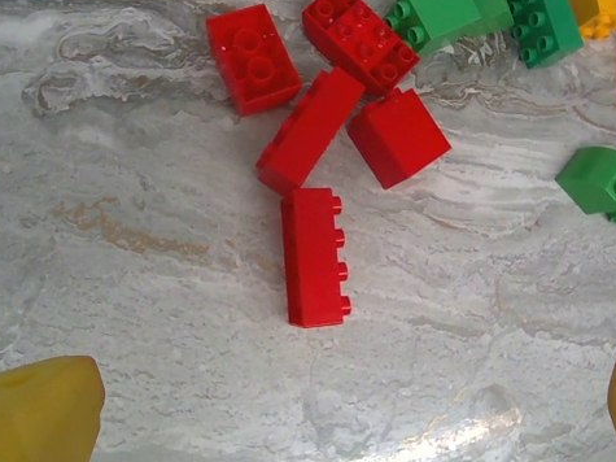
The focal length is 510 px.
If this photo were flipped top-to-bottom, would the green brick located at (545, 30) be to the right or left of the red block located at (260, 75)? -> Right.
Placing cropped thumbnails of the green brick located at (545, 30) and the red block located at (260, 75) side by side in their original left-to-right order, which would be at the right end, the red block located at (260, 75) or the green brick located at (545, 30)? -> The green brick.
